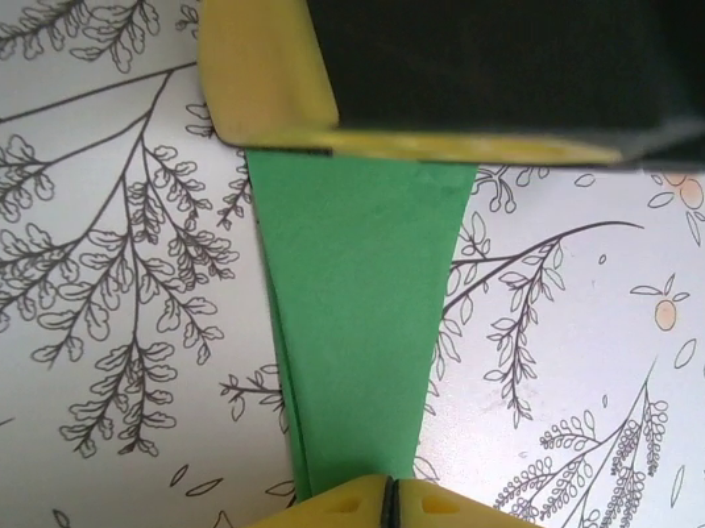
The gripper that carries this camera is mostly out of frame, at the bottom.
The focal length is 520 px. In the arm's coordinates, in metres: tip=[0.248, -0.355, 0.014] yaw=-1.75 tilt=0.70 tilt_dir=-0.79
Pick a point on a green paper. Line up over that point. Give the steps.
Green paper: pixel (359, 231)
Going straight down, the gripper lands at: (383, 501)
Gap right in the picture ≈ -0.005 m
Gap up in the picture ≈ 0.051 m
Picture right, in the arm's axes = (cos(yaw), sin(yaw)) = (cos(-1.75), sin(-1.75)) = (-0.178, -0.984)
Picture up, in the arm's axes = (-sin(yaw), cos(yaw)) = (0.984, -0.178)
Move = gap right · picture right + gap up · picture up = -0.005 · (-0.178, -0.984) + 0.051 · (0.984, -0.178) = (0.051, -0.004) m
New position = tip + move = (0.248, -0.355) + (0.051, -0.004) = (0.299, -0.359) m
Length of the move = √(0.051² + (-0.004)²) = 0.051 m
Lined up to begin with (within 0.02 m)? 0.051 ≥ 0.02, so no
